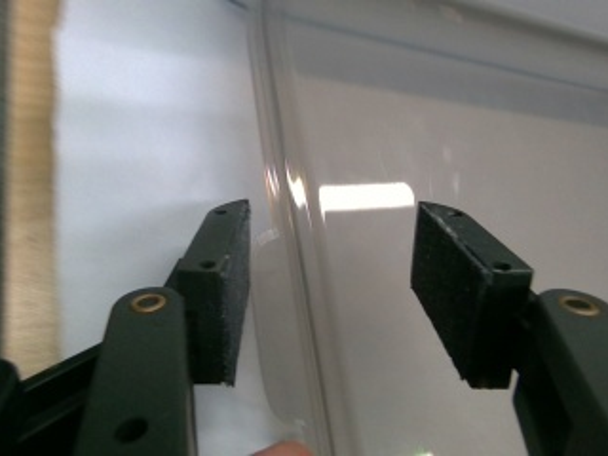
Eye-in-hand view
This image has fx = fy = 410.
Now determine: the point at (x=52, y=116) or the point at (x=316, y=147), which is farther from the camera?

point at (x=316, y=147)

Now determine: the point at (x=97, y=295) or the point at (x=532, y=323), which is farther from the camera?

point at (x=97, y=295)

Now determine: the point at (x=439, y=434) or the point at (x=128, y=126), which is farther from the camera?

point at (x=439, y=434)

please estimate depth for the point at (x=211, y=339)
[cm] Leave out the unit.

7.8

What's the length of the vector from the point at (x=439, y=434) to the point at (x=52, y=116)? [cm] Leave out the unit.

18.5

